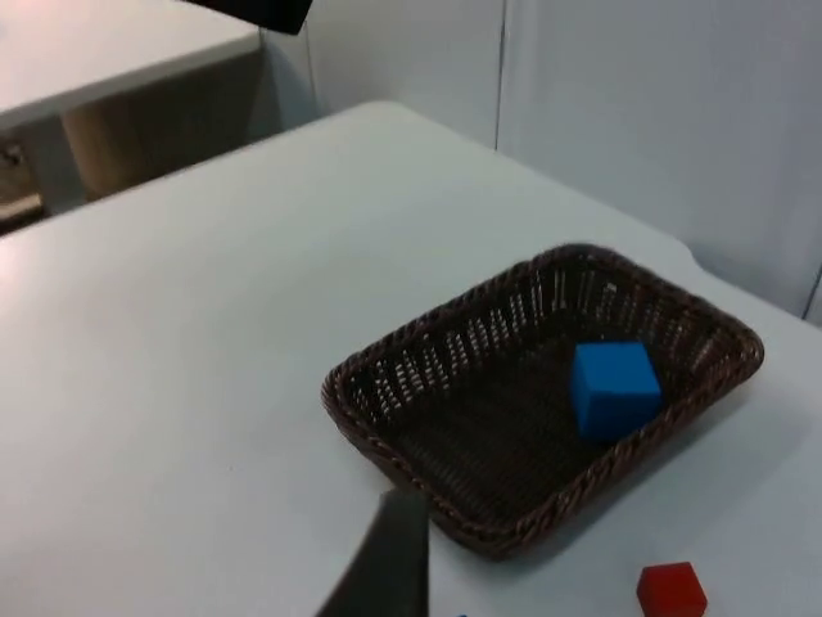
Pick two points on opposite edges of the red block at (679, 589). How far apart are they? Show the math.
Actual size ≈ 3.8 cm
Endpoints: (637, 589), (703, 589)
Apparent size = 703 − 637 = 66 px
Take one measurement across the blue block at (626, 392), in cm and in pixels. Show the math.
Actual size ≈ 6.9 cm
Endpoints: (570, 392), (662, 392)
Apparent size = 662 − 570 = 92 px
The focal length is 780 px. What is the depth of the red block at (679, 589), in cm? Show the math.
Depth = focal length × actual size ÷ apparent size = 780 × 3.8 ÷ 66 = 44.9 cm
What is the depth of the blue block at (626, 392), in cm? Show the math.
Depth = focal length × actual size ÷ apparent size = 780 × 6.9 ÷ 92 = 58.5 cm
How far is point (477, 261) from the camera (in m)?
0.78
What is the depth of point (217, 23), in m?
1.25
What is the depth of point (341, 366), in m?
0.56
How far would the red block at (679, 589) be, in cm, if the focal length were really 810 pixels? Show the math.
Depth = focal length × actual size ÷ apparent size = 810 × 3.8 ÷ 66 = 46.6 cm
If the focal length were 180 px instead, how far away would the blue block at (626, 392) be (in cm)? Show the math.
Depth = focal length × actual size ÷ apparent size = 180 × 6.9 ÷ 92 = 13.5 cm
